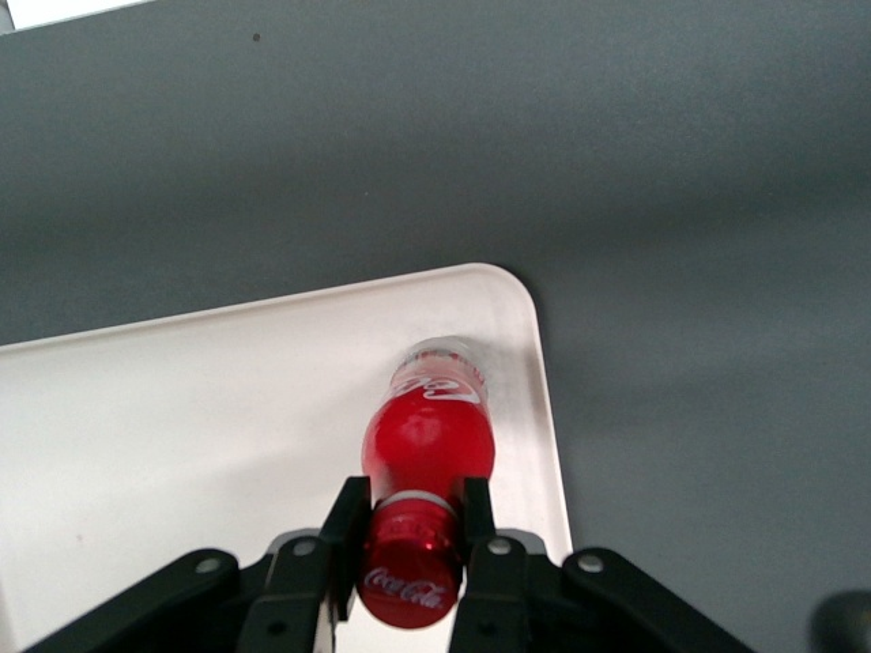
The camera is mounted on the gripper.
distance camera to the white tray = 32 centimetres
